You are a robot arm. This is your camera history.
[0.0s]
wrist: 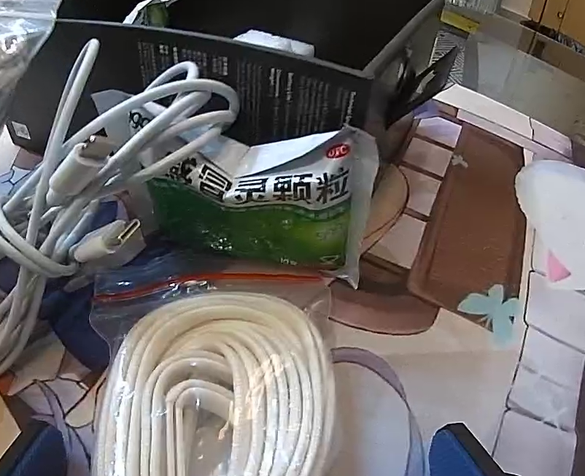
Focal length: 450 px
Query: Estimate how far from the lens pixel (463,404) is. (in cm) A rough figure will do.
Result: roughly 12 cm
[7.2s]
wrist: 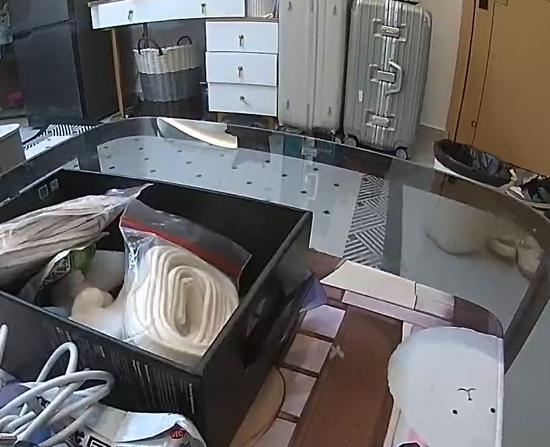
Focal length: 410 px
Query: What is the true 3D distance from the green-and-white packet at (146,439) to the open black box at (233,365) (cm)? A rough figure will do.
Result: roughly 4 cm
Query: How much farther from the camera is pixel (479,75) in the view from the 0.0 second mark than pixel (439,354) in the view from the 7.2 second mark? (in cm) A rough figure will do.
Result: 8 cm
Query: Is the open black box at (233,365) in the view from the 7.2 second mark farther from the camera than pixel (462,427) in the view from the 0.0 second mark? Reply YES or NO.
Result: YES
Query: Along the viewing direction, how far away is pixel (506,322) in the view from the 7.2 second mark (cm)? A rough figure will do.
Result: roughly 27 cm
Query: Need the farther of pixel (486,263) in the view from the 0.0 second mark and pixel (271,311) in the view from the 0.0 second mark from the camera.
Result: pixel (486,263) in the view from the 0.0 second mark
